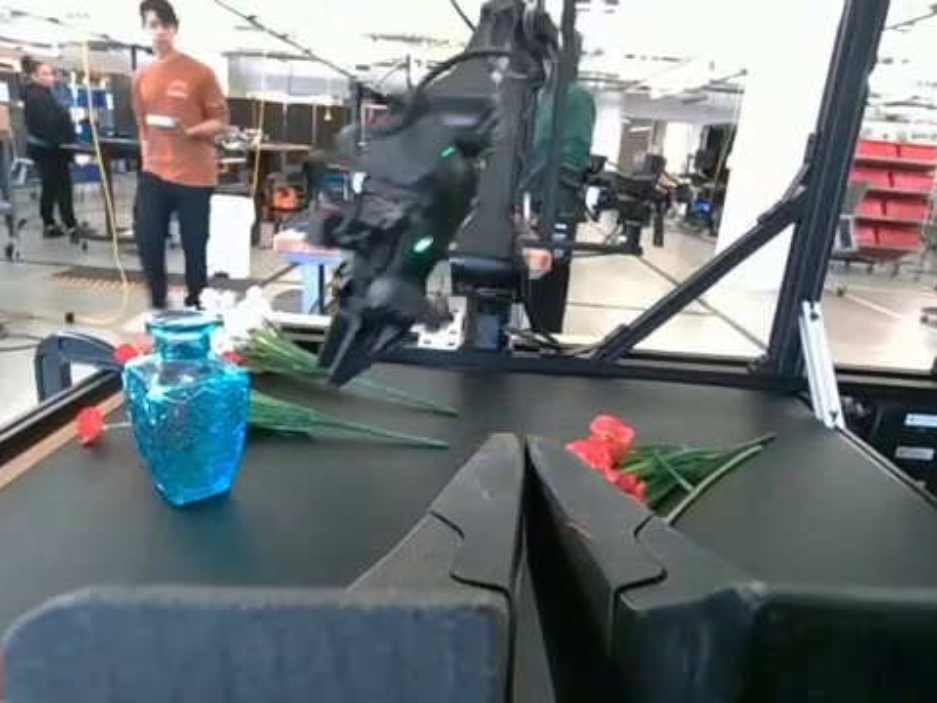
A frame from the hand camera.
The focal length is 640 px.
Sliding the camera sideways to centre the green stem at (752, 450), which way should it move, left or right?
a) left b) right
Answer: b
Which side of the blue vase at (188, 389), left or right as the camera sees it, would you poke so that it slides closer to the green stem at (752, 450)?
a) left b) right
Answer: a
